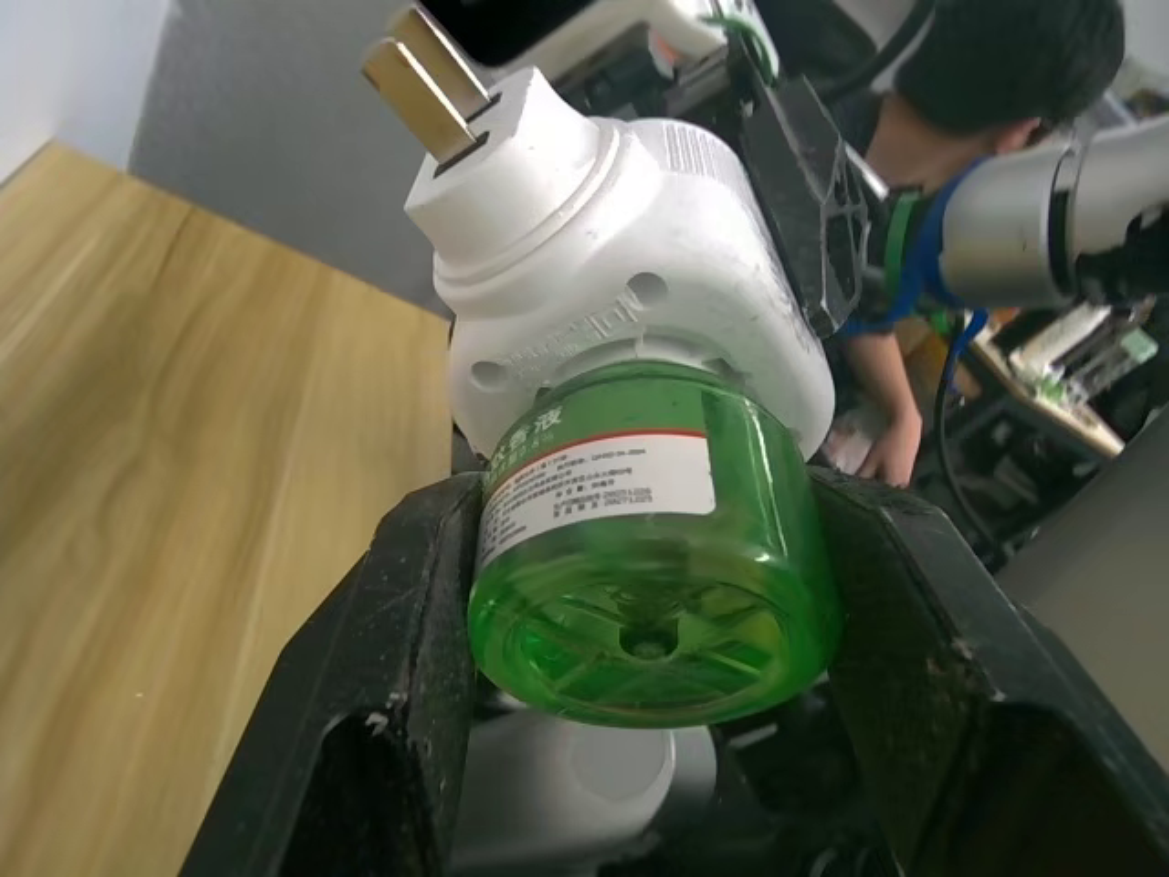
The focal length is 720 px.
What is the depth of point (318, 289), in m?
0.524
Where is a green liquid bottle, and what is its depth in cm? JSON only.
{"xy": [654, 592], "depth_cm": 7.3}
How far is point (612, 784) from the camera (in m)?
0.415
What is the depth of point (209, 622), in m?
0.316
